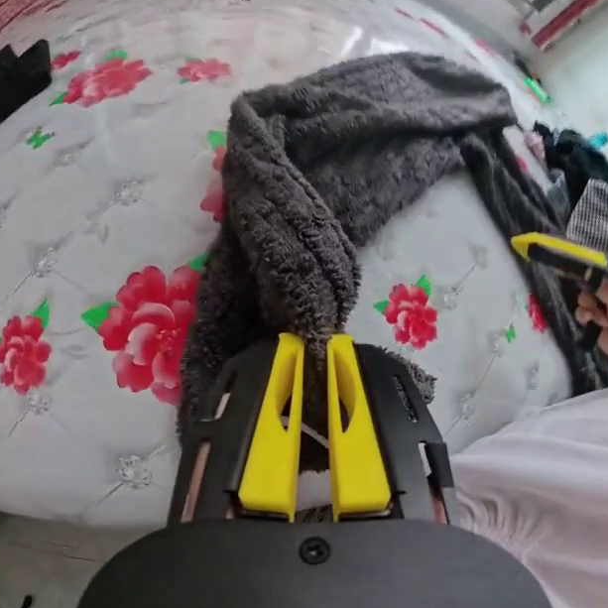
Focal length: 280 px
**Question:** Can you see whether the spot at column 157, row 440 or the spot at column 399, row 326 is farther from the camera?
**Answer:** the spot at column 399, row 326

**Question:** what is distance between the spot at column 500, row 422 and the spot at column 399, row 326
Say it as you would aloud.
**Answer:** two hundred thirty-seven millimetres

**Question:** Is the spot at column 419, row 176 nearer to the point the photo was taken from than the spot at column 197, row 151?
**Answer:** no

**Question:** What distance is the spot at column 500, row 422 from the camera at? Say it as you would aloud.
**Answer:** three hundred thirty-one millimetres

**Question:** is the spot at column 436, row 324 closer than 240 millimetres to the camera
**Answer:** no

**Question:** Could you estimate how far the spot at column 390, row 158 is from the camera? Say it as you would aloud.
**Answer:** three hundred forty-three millimetres

